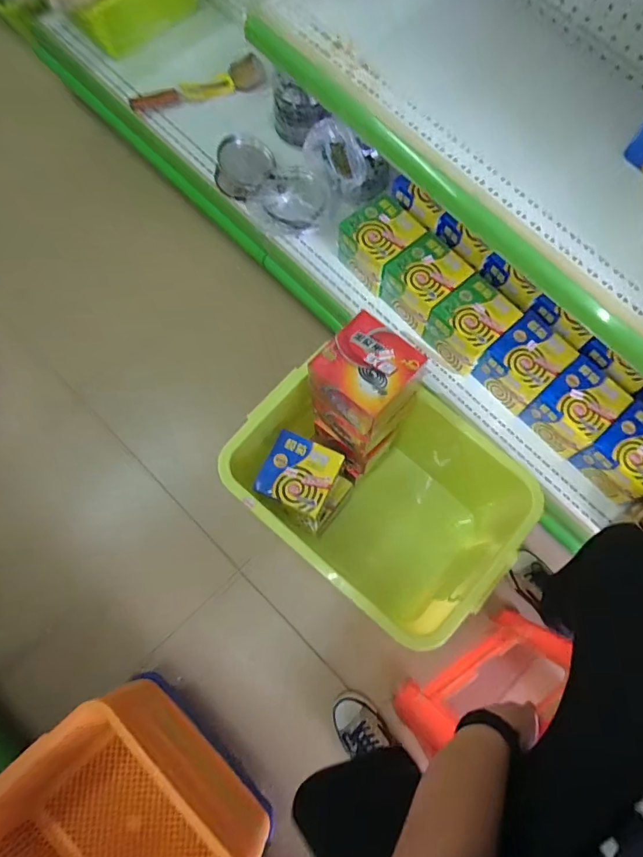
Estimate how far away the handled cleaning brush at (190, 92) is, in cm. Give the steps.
Opposite edges: (134, 112), (263, 63)
Real size across the view ≈ 34.6 cm
Size in the image = √((263 − 134)² + (112 − 63)²) = 138 px
Focal length ≈ 440 px
Depth = focal length × real size / size in the image = 440 × 34.6 / 138 = 110.3 cm
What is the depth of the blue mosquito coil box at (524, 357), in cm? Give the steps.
Opposite edges: (494, 397), (558, 334)
Real size across the view ≈ 18.6 cm
Size in the image = √((558 − 494)² + (397 − 334)²) = 90 px
Depth = focal length × real size / size in the image = 440 × 18.6 / 90 = 90.9 cm
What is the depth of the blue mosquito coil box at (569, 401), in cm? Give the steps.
Opposite edges: (545, 442), (609, 377)
Real size across the view ≈ 18.7 cm
Size in the image = √((609 − 545)² + (442 − 377)²) = 91 px
Depth = focal length × real size / size in the image = 440 × 18.7 / 91 = 90.4 cm
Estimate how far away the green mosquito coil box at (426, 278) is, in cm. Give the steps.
Opposite edges: (448, 247), (395, 312)
Real size across the view ≈ 18.1 cm
Size in the image = √((448 − 395)² + (312 − 247)²) = 84 px
Depth = focal length × real size / size in the image = 440 × 18.1 / 84 = 94.8 cm
